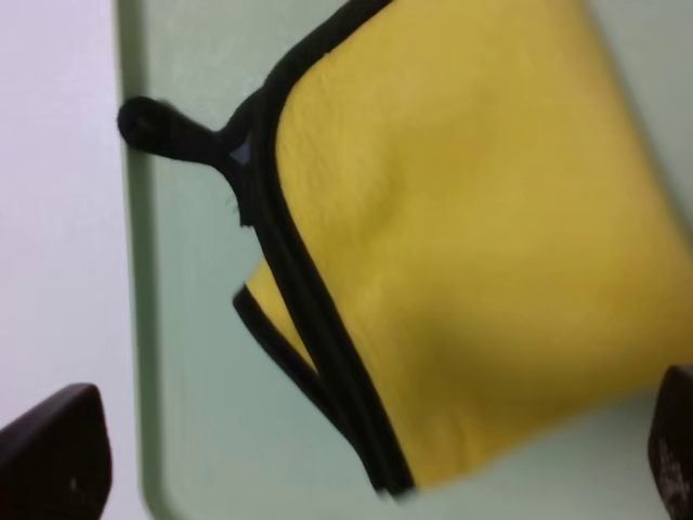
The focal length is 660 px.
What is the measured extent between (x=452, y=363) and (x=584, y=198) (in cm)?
7.6

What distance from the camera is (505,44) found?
228mm

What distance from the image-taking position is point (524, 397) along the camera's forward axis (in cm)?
24.7

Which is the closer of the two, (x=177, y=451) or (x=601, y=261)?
(x=601, y=261)

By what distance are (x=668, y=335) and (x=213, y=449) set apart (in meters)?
0.194

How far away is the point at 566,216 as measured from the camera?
23.6 cm

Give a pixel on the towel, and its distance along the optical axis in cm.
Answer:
(466, 249), 24.3 cm

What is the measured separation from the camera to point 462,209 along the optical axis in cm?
24.1

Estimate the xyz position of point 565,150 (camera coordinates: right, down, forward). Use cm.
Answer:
(7.7, -3.7, 23.2)

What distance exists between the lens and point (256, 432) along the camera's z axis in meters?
0.292

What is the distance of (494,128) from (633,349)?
93 millimetres

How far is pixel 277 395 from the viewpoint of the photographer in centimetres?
28.6

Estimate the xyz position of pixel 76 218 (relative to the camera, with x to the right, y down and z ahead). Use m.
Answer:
(-0.116, -0.016, 0.286)

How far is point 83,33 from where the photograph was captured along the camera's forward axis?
0.881 ft

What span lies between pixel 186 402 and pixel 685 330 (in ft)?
0.669

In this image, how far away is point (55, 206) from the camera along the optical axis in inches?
11.29

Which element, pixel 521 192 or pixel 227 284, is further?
pixel 227 284
